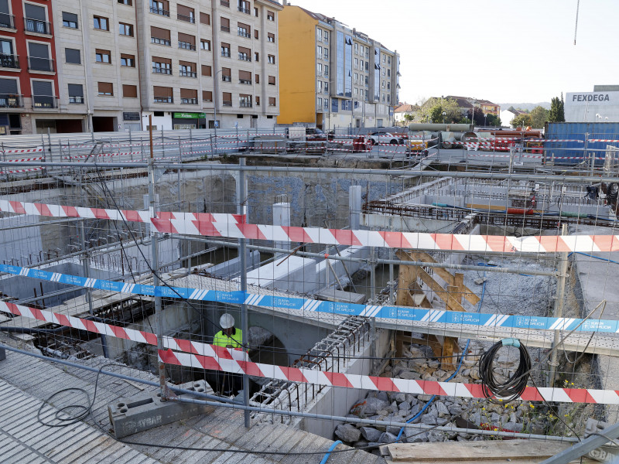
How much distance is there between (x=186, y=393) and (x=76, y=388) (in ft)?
4.21

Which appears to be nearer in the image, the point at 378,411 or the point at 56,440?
the point at 56,440

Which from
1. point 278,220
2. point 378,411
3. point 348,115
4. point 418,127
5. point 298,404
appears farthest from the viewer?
point 348,115

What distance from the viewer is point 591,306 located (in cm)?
656

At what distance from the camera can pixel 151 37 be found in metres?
35.7

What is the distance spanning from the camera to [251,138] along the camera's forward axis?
31896 millimetres

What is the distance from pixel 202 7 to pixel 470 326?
133 feet

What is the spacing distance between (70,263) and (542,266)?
1070cm

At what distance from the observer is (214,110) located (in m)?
40.9

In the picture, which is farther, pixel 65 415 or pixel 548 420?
pixel 548 420

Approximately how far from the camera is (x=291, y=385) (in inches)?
221

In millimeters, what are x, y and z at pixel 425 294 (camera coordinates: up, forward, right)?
(-1180, 9062, 2191)

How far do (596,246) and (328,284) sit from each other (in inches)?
252

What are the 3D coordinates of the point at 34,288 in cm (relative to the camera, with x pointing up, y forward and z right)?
(-120, 1008, -583)

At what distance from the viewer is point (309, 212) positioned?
2145cm

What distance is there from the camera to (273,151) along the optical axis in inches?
1140

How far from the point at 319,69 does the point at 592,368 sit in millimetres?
57089

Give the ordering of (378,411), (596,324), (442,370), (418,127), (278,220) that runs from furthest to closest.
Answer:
1. (418,127)
2. (278,220)
3. (442,370)
4. (378,411)
5. (596,324)

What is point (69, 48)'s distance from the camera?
101 feet

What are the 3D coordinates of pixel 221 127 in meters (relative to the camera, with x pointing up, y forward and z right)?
(9.49, 43.48, -8.01)

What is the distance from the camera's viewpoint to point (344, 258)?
5.83 metres

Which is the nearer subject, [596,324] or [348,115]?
[596,324]

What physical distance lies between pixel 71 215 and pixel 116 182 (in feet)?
33.3
